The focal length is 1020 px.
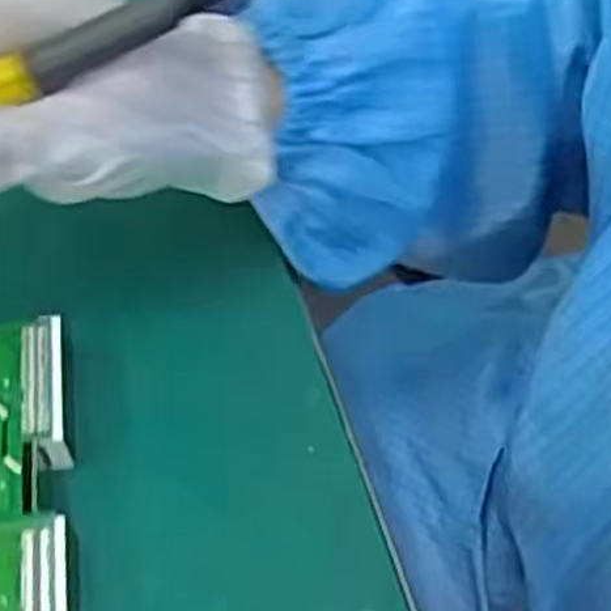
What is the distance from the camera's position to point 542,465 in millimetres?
323

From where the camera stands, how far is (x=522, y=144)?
0.375 metres

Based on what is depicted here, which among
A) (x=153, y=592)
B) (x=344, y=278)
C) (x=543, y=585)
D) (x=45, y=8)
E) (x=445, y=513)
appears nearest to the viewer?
(x=45, y=8)

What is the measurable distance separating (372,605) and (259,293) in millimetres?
113

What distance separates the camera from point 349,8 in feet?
1.079

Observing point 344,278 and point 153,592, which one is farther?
point 344,278

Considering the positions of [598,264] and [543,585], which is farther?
[543,585]

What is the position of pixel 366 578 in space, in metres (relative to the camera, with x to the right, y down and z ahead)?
(0.018, 0.083, 0.314)

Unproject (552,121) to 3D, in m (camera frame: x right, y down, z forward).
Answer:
(0.086, -0.065, 0.374)

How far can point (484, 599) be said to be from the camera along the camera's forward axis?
45.6cm

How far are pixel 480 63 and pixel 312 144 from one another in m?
0.064

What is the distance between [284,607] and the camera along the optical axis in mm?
310

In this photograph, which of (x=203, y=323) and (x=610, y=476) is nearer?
(x=610, y=476)

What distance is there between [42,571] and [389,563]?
0.345 feet

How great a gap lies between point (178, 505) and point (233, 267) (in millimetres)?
87

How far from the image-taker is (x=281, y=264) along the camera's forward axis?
36.7 centimetres

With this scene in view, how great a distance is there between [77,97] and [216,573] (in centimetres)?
15.0

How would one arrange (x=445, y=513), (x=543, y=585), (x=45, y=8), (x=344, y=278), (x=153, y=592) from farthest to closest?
(x=445, y=513) → (x=344, y=278) → (x=543, y=585) → (x=153, y=592) → (x=45, y=8)

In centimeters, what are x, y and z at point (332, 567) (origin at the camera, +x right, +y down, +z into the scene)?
(0.8, 8.0, 31.7)

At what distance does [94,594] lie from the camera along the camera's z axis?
304mm

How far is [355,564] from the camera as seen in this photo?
0.317 meters

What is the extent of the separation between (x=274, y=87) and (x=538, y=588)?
18.6 cm

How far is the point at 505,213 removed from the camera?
1.294 ft
